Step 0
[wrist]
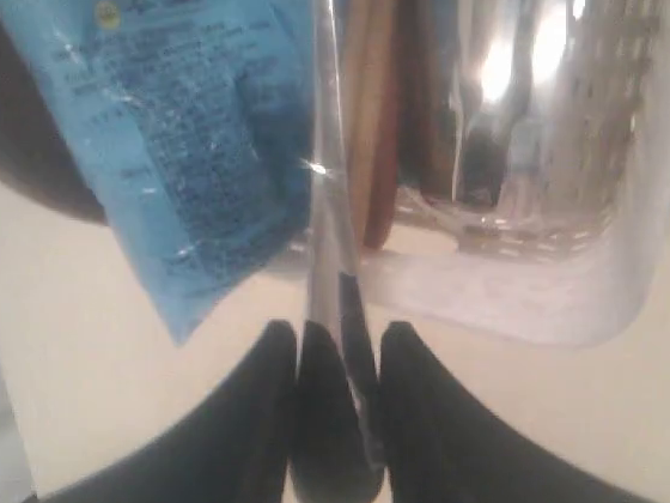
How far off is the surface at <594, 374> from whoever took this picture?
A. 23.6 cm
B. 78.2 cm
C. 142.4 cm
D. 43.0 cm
A
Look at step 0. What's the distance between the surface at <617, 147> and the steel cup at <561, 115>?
1.8 cm
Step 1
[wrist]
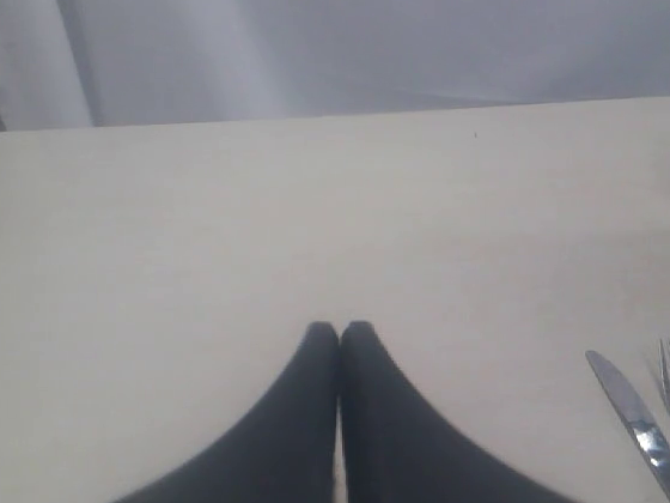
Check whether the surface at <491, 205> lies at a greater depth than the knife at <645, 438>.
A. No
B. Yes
B
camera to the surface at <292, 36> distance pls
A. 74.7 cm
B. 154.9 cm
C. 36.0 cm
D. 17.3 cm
A
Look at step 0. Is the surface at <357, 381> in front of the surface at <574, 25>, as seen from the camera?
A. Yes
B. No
A
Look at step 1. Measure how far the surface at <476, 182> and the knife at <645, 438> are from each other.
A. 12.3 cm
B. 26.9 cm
B
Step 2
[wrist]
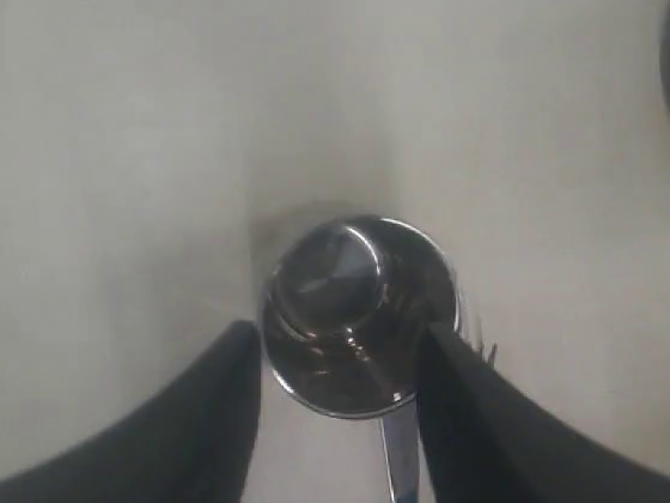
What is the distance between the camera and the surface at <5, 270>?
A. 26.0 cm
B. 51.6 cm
A
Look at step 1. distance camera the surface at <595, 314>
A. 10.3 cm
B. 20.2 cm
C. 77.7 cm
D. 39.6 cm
D
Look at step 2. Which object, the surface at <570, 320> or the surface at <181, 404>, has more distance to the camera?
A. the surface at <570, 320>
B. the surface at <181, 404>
A
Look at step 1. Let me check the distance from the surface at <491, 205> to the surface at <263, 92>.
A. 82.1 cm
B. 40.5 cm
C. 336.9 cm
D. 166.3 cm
B
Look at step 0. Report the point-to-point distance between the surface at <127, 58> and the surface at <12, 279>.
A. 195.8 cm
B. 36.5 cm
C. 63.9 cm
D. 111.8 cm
B
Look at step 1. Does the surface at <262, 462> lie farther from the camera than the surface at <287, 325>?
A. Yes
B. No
B
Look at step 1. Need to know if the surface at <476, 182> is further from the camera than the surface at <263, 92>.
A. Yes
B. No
B
